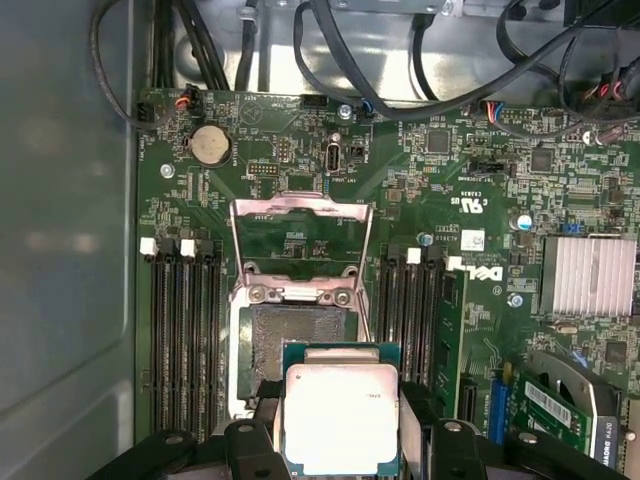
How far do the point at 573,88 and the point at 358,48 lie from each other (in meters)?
0.125

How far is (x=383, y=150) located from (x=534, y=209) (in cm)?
9.1

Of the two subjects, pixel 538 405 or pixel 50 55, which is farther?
pixel 538 405

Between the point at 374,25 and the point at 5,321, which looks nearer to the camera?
the point at 5,321

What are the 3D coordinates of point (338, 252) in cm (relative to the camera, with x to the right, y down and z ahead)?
(1.0, 0.4, 22.0)

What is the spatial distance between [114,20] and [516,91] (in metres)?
0.217

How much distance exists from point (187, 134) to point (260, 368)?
0.134 meters

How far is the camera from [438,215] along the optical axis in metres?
0.220

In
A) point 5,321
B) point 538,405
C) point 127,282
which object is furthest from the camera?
point 127,282

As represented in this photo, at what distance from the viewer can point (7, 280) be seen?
0.129 metres

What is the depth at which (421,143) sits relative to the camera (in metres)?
0.217

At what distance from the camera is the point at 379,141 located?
0.712 feet

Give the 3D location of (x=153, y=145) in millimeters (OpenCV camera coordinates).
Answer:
(-91, -54, 214)

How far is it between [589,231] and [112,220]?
0.843 ft

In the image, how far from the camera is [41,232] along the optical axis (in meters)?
0.144

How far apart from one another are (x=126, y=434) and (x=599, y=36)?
349mm

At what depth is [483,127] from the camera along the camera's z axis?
0.217 meters

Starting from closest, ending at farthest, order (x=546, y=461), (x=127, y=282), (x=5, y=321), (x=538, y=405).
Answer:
(x=546, y=461) → (x=5, y=321) → (x=538, y=405) → (x=127, y=282)

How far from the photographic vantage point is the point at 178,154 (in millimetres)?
215

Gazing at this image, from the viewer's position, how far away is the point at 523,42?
22.9 centimetres

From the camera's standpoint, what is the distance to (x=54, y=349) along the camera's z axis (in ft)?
0.507

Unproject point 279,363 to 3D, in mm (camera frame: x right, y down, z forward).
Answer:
(-22, 66, 220)

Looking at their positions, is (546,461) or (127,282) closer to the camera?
(546,461)
